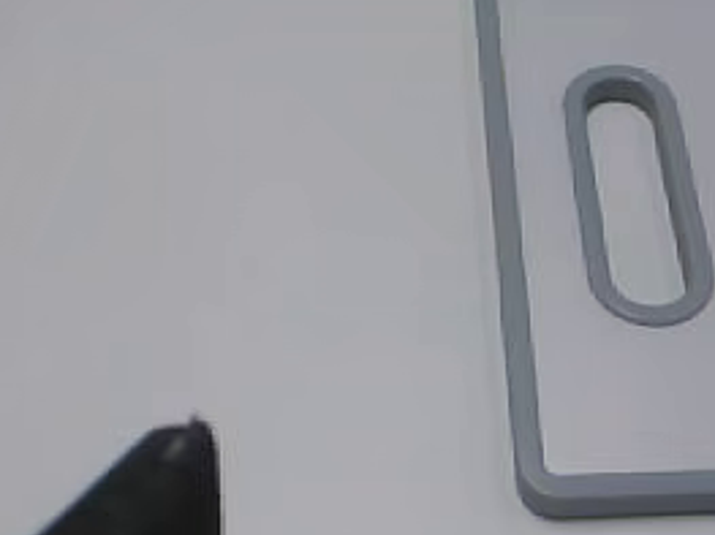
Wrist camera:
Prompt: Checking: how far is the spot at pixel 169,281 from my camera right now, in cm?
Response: 43.5 cm.

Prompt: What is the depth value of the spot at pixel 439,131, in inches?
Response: 18.4 in.

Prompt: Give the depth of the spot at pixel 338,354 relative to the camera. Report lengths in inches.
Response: 16.3 in.

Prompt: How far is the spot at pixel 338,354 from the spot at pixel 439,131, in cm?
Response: 9.8 cm.

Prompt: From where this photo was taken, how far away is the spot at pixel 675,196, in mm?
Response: 432 mm.

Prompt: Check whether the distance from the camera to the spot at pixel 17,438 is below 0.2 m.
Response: No.

